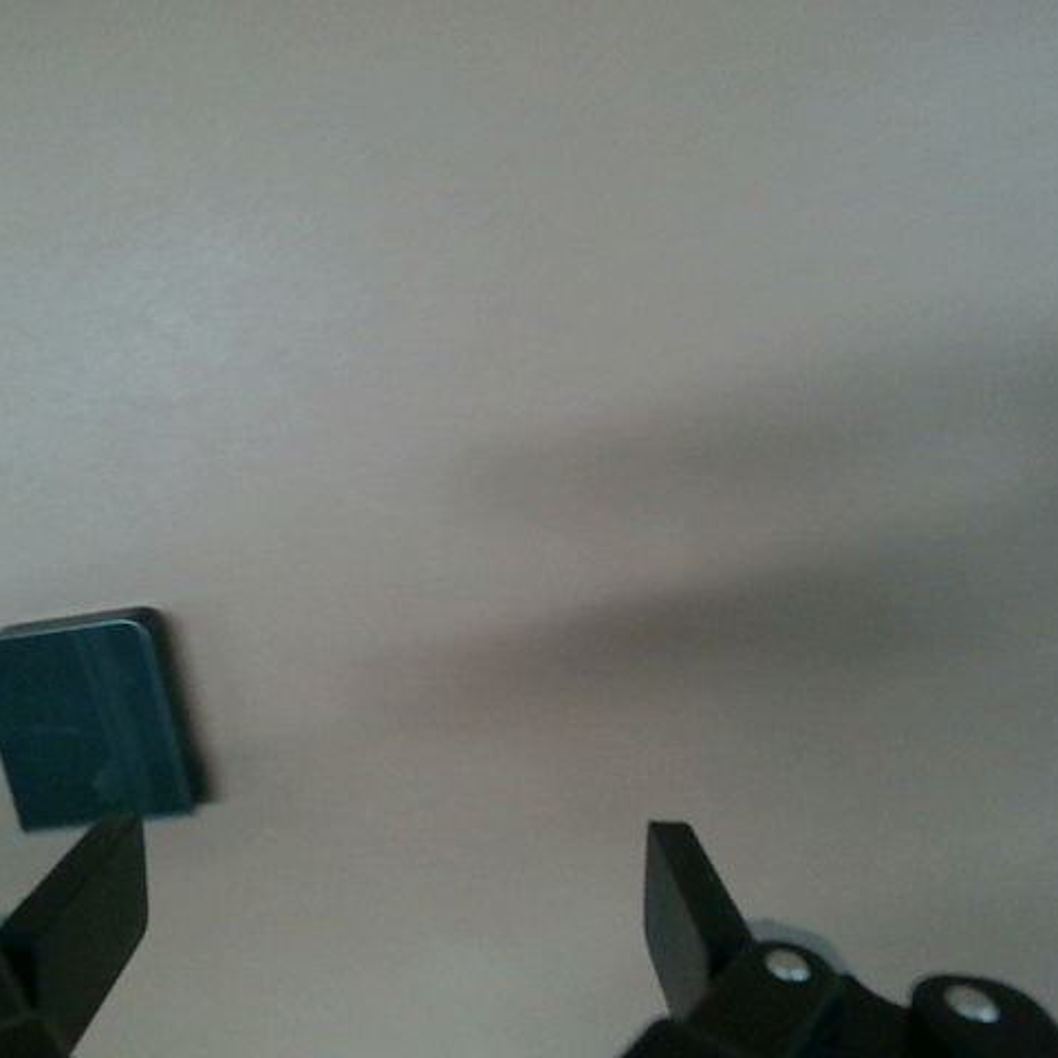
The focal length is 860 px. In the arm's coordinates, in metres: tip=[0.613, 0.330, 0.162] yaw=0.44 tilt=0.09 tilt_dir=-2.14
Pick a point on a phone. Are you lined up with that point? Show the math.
Phone: at (87, 719)
Going straight down, the gripper lands at: (458, 618)
Offset right in the picture ≈ -0.145 m
Offset up in the picture ≈ -0.038 m
Picture right, in the arm's axes = (cos(yaw), sin(yaw)) = (cos(0.44), sin(0.44)) = (0.905, 0.426)
Picture up, in the arm's axes = (-sin(yaw), cos(yaw)) = (-0.426, 0.905)
Move = offset right × picture right + offset up × picture up = -0.145 × (0.905, 0.426) + (-0.038) × (-0.426, 0.905) = (-0.115, -0.096) m
Target = tip + move = (0.613, 0.330) + (-0.115, -0.096) = (0.498, 0.234) m
Distance to move = √((-0.115)² + (-0.096)²) = 0.150 m
Lined up (within 0.02 m)? 0.150 ≥ 0.02, so no
